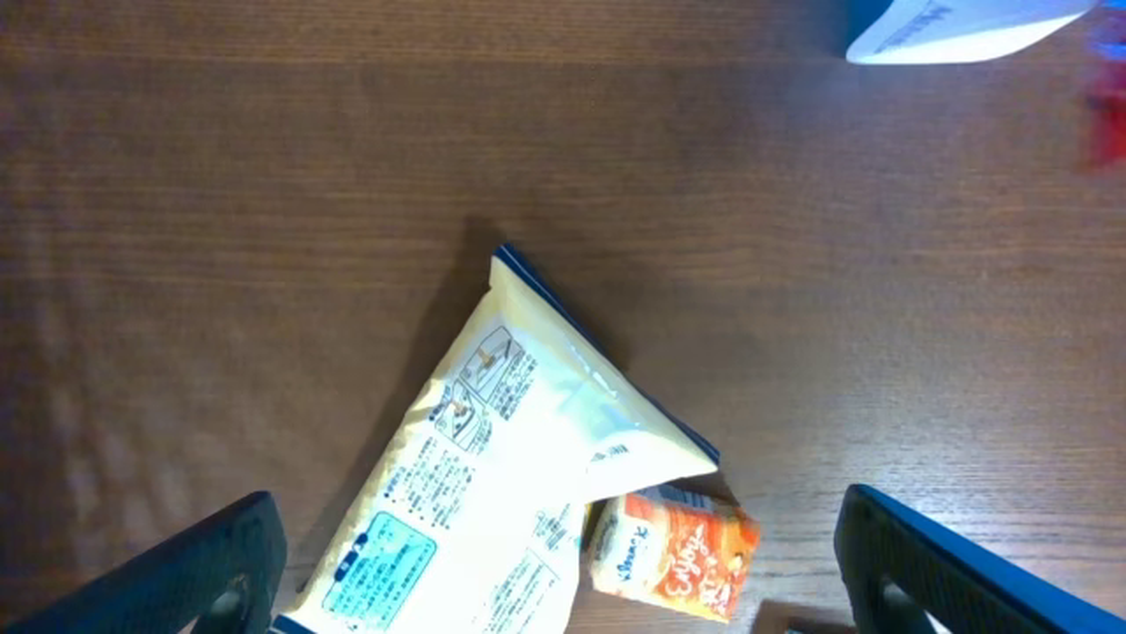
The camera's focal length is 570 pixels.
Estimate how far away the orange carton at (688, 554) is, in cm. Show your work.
Real size ≈ 7.8 cm
Endpoints: (597, 527), (749, 572)
Apparent size = √((749 − 597)² + (572 − 527)²) = 159 px
Distance = focal length × real size / apparent size = 570 × 7.8 / 159 = 28.0 cm
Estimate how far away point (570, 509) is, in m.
0.239
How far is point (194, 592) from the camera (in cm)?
7.3
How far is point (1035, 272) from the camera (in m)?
0.300
